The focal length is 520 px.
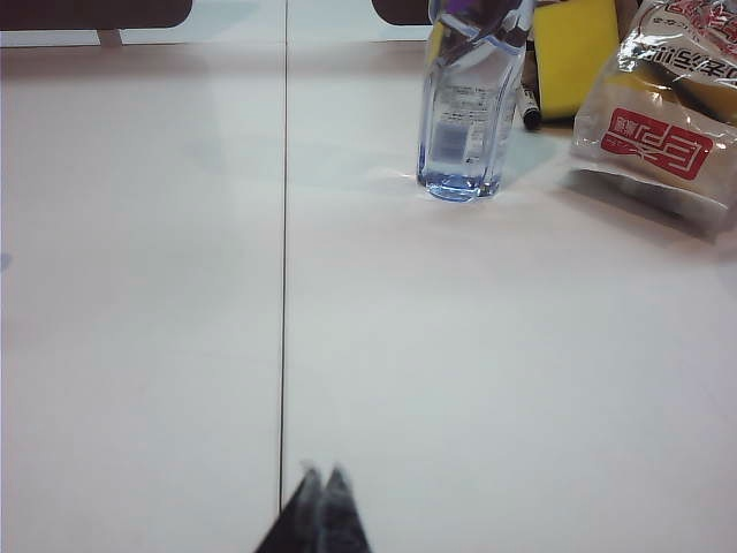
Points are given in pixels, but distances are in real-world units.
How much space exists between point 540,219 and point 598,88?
103mm

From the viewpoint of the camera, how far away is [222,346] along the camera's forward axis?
259 millimetres

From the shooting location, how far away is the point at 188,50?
23.57 inches

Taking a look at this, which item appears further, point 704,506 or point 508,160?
point 508,160

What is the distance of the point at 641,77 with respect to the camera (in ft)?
1.113

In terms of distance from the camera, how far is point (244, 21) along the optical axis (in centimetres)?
68.6

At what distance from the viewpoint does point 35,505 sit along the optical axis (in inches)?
7.77

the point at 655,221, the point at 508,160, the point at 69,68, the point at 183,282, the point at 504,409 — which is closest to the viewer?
the point at 504,409

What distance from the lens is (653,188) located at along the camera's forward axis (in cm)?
34.2

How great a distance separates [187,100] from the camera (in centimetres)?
49.0

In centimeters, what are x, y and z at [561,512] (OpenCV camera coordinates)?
(7.0, 8.9, 19.7)

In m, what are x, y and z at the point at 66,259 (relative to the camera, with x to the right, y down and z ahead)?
(-0.182, -0.009, 0.311)

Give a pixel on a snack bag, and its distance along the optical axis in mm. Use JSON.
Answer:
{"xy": [668, 104], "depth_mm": 318}

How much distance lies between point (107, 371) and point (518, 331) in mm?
200

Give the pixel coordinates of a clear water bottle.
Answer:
[465, 104]

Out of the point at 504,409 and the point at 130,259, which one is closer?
the point at 504,409

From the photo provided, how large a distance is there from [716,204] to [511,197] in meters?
0.121

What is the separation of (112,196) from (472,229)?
247mm

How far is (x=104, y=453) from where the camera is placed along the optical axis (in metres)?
0.214
